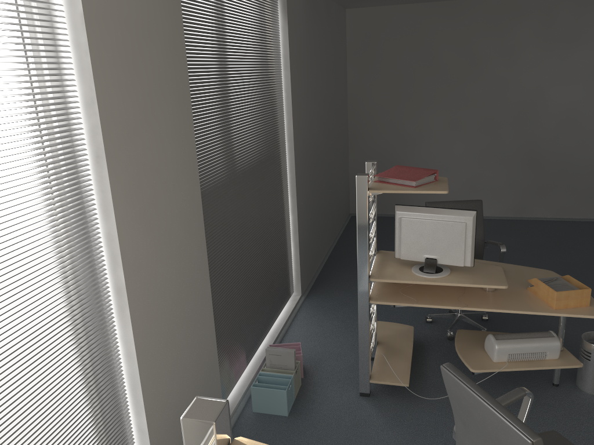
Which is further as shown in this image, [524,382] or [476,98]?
[476,98]

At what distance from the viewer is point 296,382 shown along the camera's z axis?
3.61m

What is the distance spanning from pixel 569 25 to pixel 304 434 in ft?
20.1

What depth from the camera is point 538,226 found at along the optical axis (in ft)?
23.0

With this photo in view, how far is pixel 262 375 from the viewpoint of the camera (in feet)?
11.8

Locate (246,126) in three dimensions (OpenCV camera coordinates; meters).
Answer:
(-0.36, -0.69, 3.70)

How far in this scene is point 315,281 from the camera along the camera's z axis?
556 cm

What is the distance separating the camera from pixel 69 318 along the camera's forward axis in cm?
193

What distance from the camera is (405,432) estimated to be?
10.5 feet

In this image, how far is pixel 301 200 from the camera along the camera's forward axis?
5030 millimetres

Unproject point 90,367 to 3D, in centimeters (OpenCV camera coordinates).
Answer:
(-83, 59, 207)

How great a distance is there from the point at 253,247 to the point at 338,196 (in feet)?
10.6

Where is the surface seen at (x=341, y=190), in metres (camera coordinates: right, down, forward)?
(0.63, -0.45, 7.24)

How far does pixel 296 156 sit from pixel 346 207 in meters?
2.98

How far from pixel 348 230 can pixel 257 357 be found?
3501mm

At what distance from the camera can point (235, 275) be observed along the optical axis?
357 centimetres

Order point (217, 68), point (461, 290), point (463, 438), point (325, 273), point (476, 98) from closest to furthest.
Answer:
point (463, 438)
point (217, 68)
point (461, 290)
point (325, 273)
point (476, 98)

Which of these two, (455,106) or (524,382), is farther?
(455,106)

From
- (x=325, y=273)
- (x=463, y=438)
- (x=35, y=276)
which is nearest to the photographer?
(x=35, y=276)

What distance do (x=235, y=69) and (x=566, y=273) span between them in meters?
4.12

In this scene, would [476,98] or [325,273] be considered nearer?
[325,273]

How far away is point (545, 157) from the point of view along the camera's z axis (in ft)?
23.2

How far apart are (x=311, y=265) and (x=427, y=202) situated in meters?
1.58
